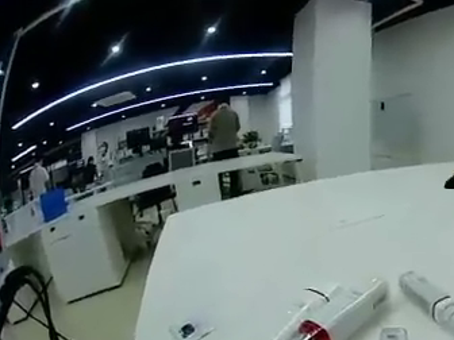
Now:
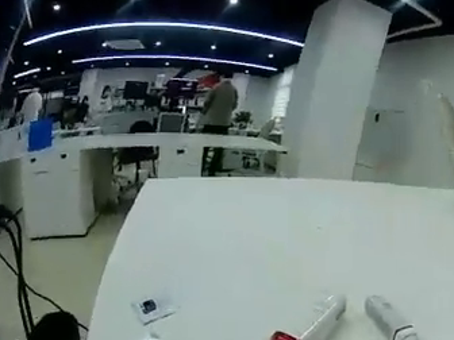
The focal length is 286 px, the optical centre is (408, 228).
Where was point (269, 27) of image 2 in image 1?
[254, 46]
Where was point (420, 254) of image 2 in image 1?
[449, 226]
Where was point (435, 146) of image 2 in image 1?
[446, 122]
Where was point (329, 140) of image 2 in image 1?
[340, 139]
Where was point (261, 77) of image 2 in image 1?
[259, 95]
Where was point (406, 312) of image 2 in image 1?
[441, 282]
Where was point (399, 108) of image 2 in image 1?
[404, 91]
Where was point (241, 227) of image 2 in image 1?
[267, 237]
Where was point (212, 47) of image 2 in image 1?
[203, 79]
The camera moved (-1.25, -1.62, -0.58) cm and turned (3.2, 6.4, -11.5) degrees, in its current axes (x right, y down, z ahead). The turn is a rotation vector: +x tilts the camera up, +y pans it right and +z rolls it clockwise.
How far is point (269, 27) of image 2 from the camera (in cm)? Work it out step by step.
In image 1: (254, 46)
Lens distortion: too large to triangulate
Estimated depth ≈ 346.7 cm
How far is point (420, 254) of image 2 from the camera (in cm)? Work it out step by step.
In image 1: (449, 226)
Lens distortion: small
Without the rotation = (449, 226) rotated by (-3.2, -6.4, 11.5) degrees = (415, 247)
Shift in y = 247 − 254 = -7 px, too small to triangulate
Estimated depth ≈ 65.6 cm
